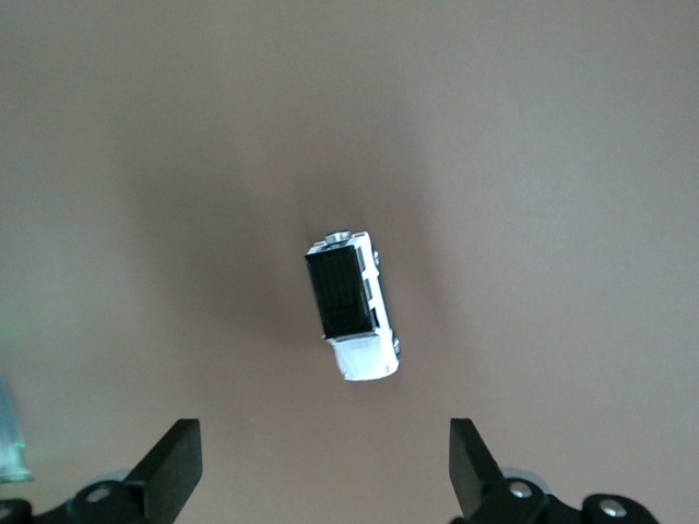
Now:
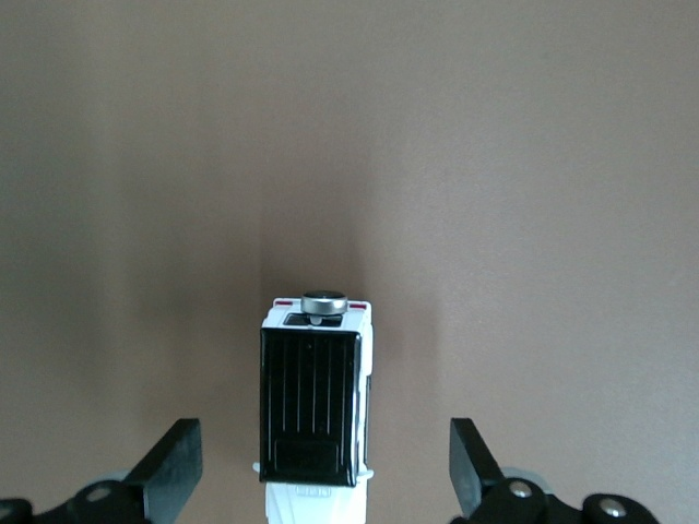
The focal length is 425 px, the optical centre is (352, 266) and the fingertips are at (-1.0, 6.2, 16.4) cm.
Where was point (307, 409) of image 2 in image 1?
[338, 293]
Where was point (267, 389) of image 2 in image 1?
[315, 286]
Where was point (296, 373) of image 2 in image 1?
[327, 275]
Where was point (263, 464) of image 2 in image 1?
[325, 329]
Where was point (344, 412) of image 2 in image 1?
[358, 290]
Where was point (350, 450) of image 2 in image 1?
[367, 311]
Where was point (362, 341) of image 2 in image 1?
[361, 250]
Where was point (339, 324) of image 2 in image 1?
[345, 244]
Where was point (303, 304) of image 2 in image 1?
[326, 240]
